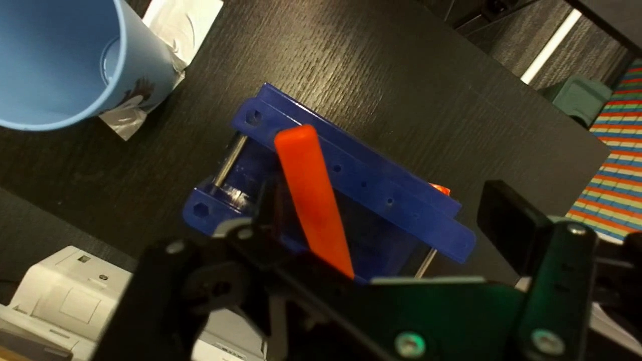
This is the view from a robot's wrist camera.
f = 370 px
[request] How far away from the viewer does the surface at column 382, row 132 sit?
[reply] Approximately 321 mm
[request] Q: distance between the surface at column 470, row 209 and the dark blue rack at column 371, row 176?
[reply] Approximately 142 mm
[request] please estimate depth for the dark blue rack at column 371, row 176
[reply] Approximately 247 mm
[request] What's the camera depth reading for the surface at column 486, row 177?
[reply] Approximately 336 mm
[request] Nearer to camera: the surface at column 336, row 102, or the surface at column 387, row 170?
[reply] The surface at column 387, row 170
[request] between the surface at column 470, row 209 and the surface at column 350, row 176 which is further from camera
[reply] The surface at column 470, row 209
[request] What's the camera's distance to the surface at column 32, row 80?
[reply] Approximately 216 mm
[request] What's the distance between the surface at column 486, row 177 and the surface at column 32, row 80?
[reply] Approximately 347 mm
